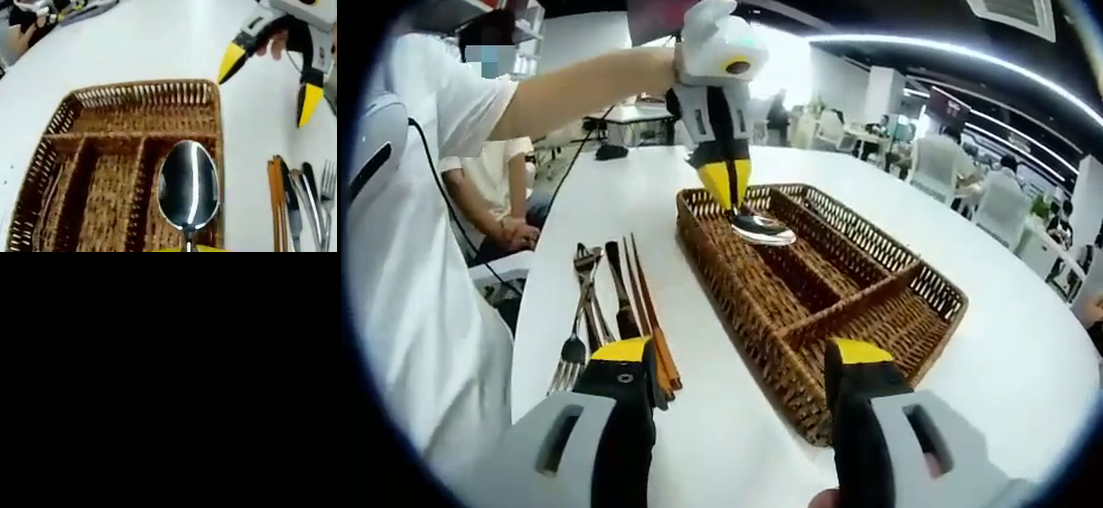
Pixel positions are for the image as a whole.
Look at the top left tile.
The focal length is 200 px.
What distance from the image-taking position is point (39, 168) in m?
0.231

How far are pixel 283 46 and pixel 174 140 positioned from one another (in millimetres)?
205

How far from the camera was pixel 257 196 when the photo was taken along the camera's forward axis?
0.197 meters

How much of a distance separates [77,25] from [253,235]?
105.6cm

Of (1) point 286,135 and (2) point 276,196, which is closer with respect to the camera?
(2) point 276,196

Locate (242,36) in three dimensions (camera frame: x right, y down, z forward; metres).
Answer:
(0.077, -0.102, 0.190)

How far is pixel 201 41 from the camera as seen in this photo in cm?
45.1

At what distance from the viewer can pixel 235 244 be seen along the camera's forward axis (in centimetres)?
16.6

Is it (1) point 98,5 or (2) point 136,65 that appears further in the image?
(1) point 98,5

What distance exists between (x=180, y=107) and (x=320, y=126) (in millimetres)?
229

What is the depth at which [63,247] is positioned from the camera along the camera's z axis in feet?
0.529

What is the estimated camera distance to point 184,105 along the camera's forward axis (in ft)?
0.971

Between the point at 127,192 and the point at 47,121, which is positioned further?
the point at 47,121

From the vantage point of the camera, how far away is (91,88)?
29.8 centimetres

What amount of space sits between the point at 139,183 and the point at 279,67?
1.181 ft

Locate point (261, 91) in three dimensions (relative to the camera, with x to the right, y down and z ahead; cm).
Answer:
(15.6, -6.5, 30.9)

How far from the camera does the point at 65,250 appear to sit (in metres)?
0.163
